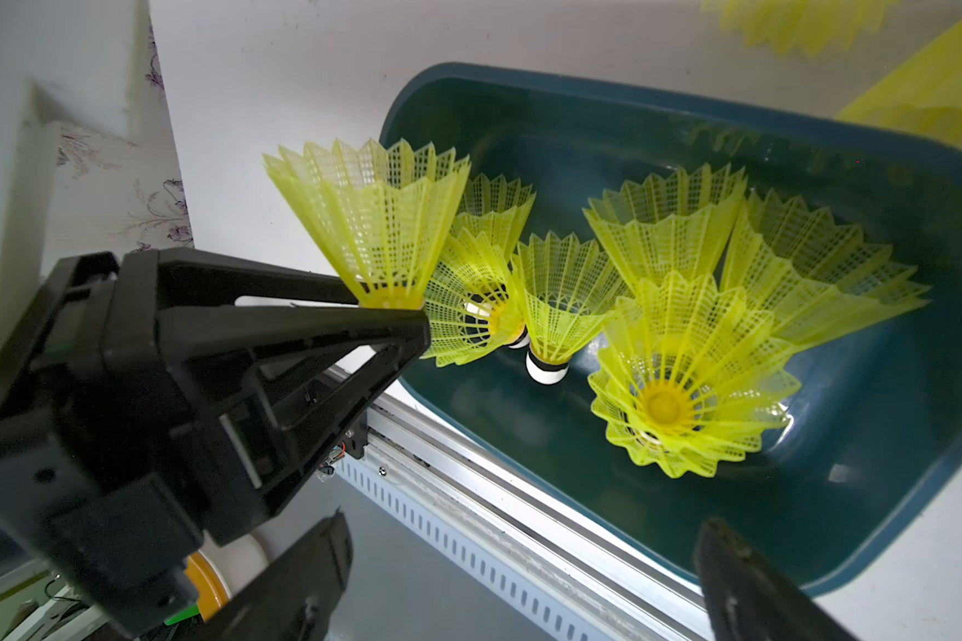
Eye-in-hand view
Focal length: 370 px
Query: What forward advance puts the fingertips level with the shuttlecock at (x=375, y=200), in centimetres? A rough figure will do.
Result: Something like 7cm.
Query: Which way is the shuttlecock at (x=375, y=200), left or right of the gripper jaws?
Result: I'd say left.
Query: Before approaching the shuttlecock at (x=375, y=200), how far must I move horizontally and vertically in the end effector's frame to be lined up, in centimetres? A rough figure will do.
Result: It's 5cm left and 7cm up.
